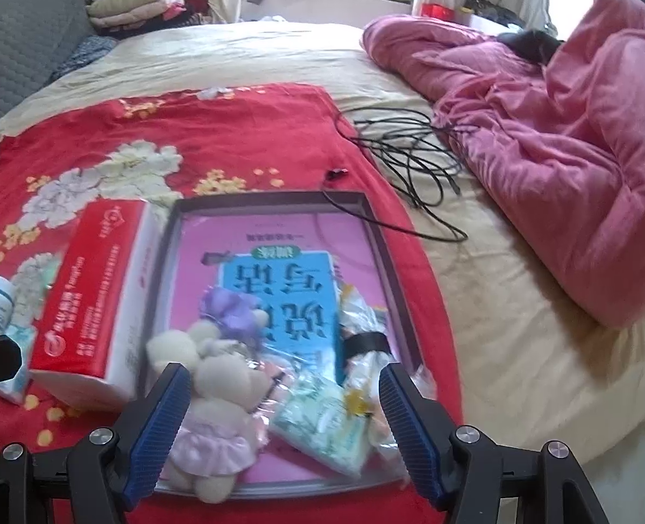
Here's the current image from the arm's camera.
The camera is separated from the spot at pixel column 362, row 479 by 19.7 cm.
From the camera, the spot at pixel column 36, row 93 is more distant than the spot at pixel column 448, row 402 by 48.5 cm.
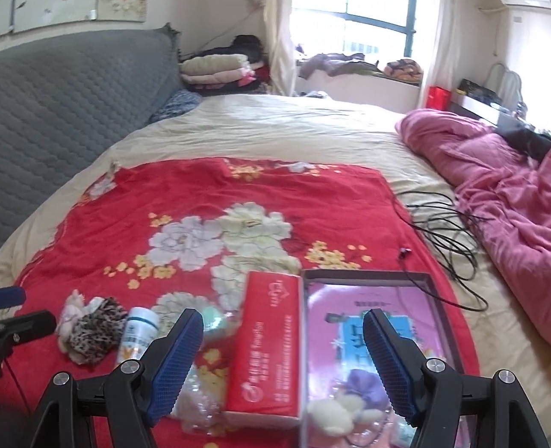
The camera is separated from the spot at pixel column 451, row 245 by 50.7 cm.
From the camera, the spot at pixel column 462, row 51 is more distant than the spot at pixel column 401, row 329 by 167.8 cm.
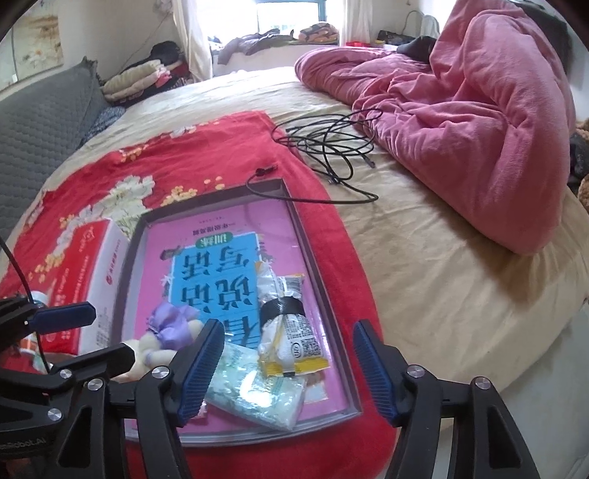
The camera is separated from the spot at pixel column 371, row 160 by 43.7 cm.
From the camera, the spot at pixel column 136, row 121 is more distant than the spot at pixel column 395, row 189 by 52.8 cm.
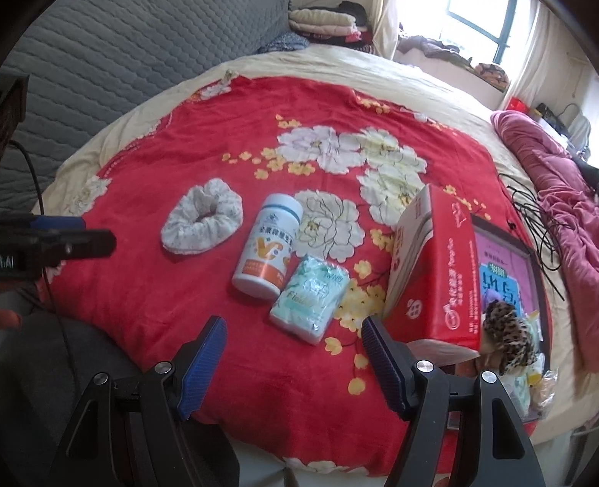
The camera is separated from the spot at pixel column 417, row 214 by 23.2 cm.
